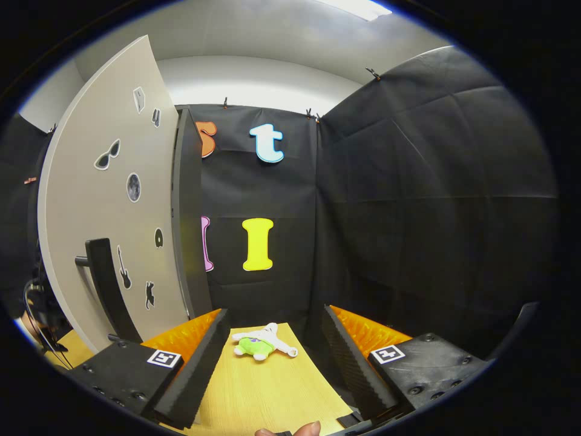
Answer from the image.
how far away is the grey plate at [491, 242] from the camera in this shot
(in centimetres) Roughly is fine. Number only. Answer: Not in frame.
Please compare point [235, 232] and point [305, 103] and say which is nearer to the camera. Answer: point [235, 232]
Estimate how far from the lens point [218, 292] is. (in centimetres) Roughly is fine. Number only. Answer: 93
